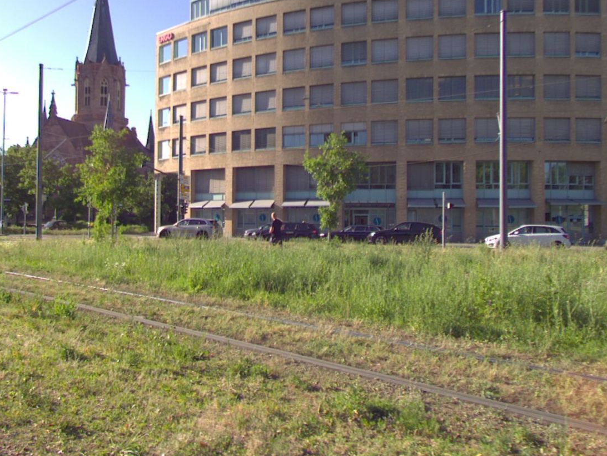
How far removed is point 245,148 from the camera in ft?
176

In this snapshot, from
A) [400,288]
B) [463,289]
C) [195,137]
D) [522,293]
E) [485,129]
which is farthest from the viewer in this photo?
[195,137]

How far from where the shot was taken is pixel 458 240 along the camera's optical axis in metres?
49.8

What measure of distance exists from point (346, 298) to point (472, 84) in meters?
44.1

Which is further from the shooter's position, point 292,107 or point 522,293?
point 292,107

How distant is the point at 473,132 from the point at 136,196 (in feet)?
119

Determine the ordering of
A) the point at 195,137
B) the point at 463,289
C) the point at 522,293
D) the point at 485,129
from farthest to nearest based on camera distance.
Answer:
1. the point at 195,137
2. the point at 485,129
3. the point at 463,289
4. the point at 522,293

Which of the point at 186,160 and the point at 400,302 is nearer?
the point at 400,302

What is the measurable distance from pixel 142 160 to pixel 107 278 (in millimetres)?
9210

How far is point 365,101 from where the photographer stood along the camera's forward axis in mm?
49851

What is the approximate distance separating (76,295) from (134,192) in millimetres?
10340

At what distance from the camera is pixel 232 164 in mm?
54043

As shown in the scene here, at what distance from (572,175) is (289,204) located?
77.9ft

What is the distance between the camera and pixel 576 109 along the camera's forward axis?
49.6m

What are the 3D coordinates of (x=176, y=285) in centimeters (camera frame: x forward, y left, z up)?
(1114, 261, -116)

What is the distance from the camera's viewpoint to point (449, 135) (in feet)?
162

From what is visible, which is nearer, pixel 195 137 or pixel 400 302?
pixel 400 302

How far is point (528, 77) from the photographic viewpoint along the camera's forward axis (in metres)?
49.4

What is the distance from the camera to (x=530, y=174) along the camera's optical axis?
4988 centimetres

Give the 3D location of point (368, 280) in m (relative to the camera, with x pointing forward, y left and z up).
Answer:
(10.20, -1.12, -0.90)

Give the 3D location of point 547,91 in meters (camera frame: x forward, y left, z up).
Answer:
(49.60, -20.11, 11.16)

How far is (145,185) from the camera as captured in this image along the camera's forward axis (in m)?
20.6

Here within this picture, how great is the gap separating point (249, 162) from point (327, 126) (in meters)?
8.24
